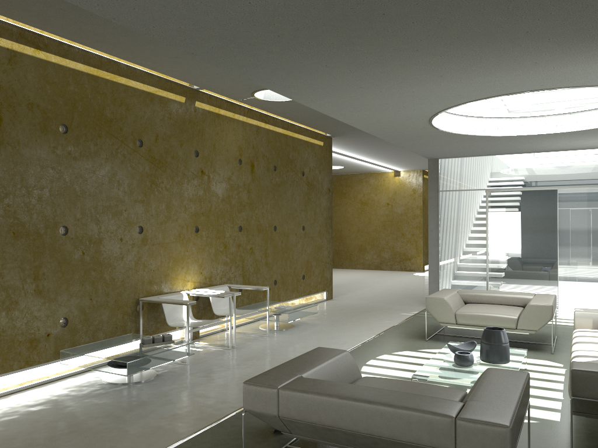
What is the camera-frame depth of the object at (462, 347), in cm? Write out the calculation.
Edge pixels: (448, 346), (476, 345)
True size across the view ≈ 28.7 cm
Size in pixels = √((476 - 448)² + (346 - 345)²) = 28 px
Focal length ≈ 520 px
Depth = focal length × true size / size in pixels = 520 × 28.7 / 28 = 533.0 cm
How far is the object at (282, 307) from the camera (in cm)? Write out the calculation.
Edge pixels: (274, 308), (292, 306)
True size across the view ≈ 25.9 cm
Size in pixels = √((292 - 274)² + (308 - 306)²) = 18 px
Depth = focal length × true size / size in pixels = 520 × 25.9 / 18 = 748.2 cm
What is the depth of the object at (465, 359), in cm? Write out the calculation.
Edge pixels: (453, 359), (473, 359)
True size across the view ≈ 18.4 cm
Size in pixels = 473 - 453 = 20 px
Depth = focal length × true size / size in pixels = 520 × 18.4 / 20 = 478.4 cm
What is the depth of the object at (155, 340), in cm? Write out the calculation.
Edge pixels: (140, 345), (173, 342)
True size across the view ≈ 33.7 cm
Size in pixels = √((173 - 140)² + (345 - 342)²) = 33 px
Depth = focal length × true size / size in pixels = 520 × 33.7 / 33 = 531.0 cm
